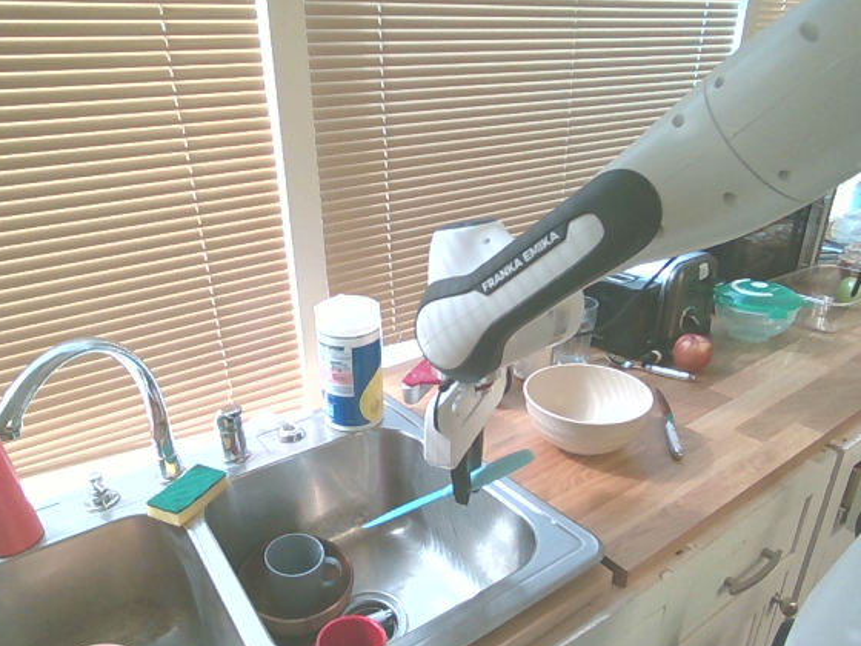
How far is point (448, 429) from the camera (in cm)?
65.8
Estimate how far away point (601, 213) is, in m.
0.43
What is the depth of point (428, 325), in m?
0.57
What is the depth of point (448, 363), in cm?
55.9
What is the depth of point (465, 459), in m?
0.74
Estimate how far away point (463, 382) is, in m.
0.57
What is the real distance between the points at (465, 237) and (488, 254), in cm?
3.0
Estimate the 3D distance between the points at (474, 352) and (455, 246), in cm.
15.2
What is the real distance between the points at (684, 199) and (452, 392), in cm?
33.5
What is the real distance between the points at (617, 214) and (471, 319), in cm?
15.1
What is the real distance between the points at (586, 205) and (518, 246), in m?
0.06
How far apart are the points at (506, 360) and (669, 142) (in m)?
0.23
